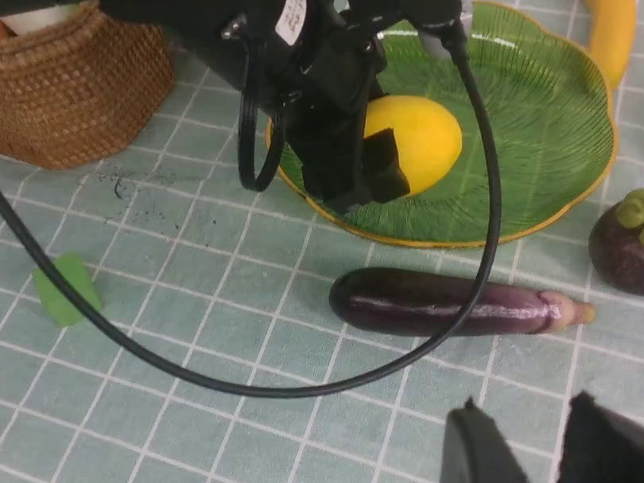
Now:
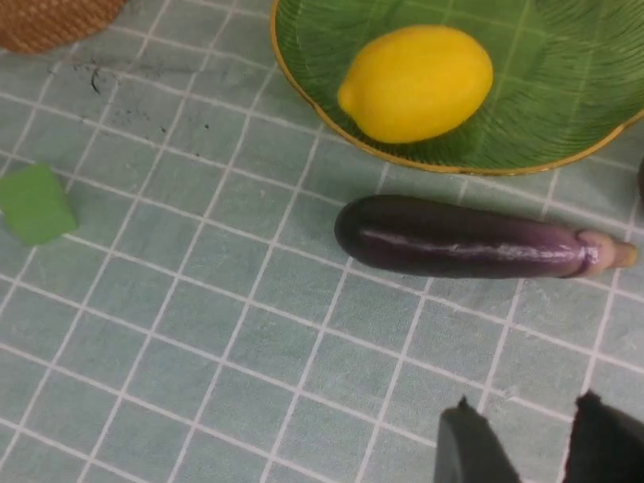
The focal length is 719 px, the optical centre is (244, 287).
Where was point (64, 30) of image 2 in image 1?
[91, 149]
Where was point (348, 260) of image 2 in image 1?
[343, 327]
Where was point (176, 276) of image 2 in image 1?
[191, 347]
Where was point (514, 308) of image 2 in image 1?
[491, 361]
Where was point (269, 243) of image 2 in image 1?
[272, 315]
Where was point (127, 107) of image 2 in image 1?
[145, 209]
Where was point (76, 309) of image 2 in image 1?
[102, 379]
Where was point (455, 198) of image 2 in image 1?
[432, 270]
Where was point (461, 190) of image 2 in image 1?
[437, 265]
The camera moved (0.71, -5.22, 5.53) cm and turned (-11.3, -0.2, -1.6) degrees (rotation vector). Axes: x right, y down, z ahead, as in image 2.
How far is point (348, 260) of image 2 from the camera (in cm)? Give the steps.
In image 1: (343, 327)
Lens distortion: small
Corrected for the turn = (343, 327) rotated by (11.3, 0.2, 1.6) degrees = (347, 187)
Shift in y = 187 − 260 = -73 px
Pixels from centre = 187 − 287 = -100 px
Depth = (focal length × move down − pixels from centre × move ahead) / shift = (719 × (-5.22) − (-100) × 5.53) / (-73) = (-3753.18 − (-553)) / (-73) = -3200.18 / (-73) = 43.8 cm
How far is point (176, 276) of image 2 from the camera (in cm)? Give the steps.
In image 1: (191, 347)
Lens distortion: small
Corrected for the turn = (191, 347) rotated by (11.3, 0.2, 1.6) degrees = (194, 203)
Shift in y = 203 − 276 = -73 px
Pixels from centre = 203 − 287 = -84 px
Depth = (focal length × move down − pixels from centre × move ahead) / shift = (719 × (-5.22) − (-84) × 5.53) / (-73) = (-3753.18 − (-464.52)) / (-73) = -3288.66 / (-73) = 45.1 cm
